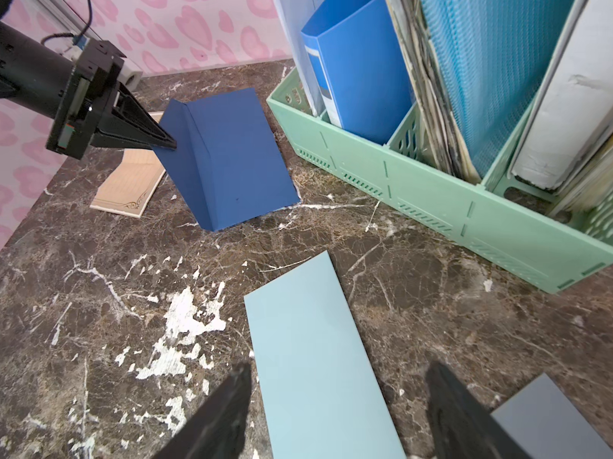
How far away along the pointing direction is the mint-green perforated plastic file rack near [551, 252] from the gripper fingertips? In m, please. Answer in JSON.
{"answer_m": 0.095}

Q: how far are the fingertips from the paper near [329, 419]? In m, please. Answer in JSON.
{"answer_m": 0.172}

Which side of the fingers is the mint-green perforated plastic file rack near [551, 252] on, and how far over? In m, please. Answer in JSON. Use signs: + is right.
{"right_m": 0.150}

